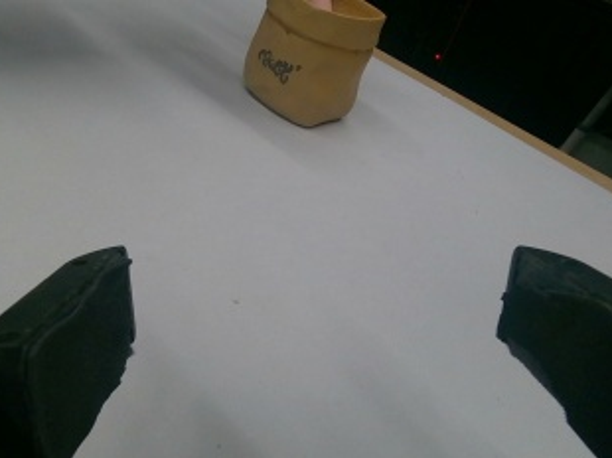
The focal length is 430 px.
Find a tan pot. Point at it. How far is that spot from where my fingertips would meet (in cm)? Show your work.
Where the fingertips would meet: pixel (315, 261), depth ≈ 11.2 cm
Tan pot: pixel (312, 44), depth ≈ 26.7 cm
Ahead = object depth - fingertip depth = 26.7 - 11.2 = 15.5 cm
Right of the fingertips ≈ 1.1 cm
Down from the fingertips ≈ -12.6 cm
Total distance = √(ahead² + right² + down²) = √(15.5² + 1.1² + (-12.6)²) = 20.0 cm
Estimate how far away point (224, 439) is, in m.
0.134
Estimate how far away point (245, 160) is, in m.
0.255
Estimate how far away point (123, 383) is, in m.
0.139
